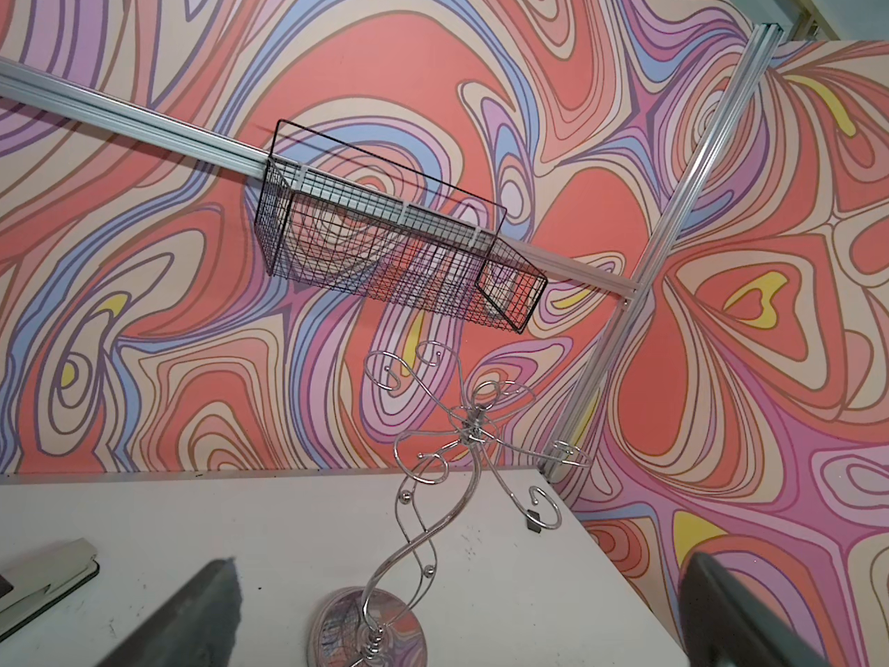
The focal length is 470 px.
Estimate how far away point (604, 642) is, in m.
0.730
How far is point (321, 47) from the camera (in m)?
0.590
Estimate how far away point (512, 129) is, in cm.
76.0
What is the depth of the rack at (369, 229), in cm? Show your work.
True size: about 44.9 cm
Opposite edges: (260, 192), (528, 261)
Apparent size = sqrt((528 - 260)^2 + (261 - 192)^2) = 277 px
Distance = focal length * true size / apparent size = 470 * 44.9 / 277 = 76.2 cm
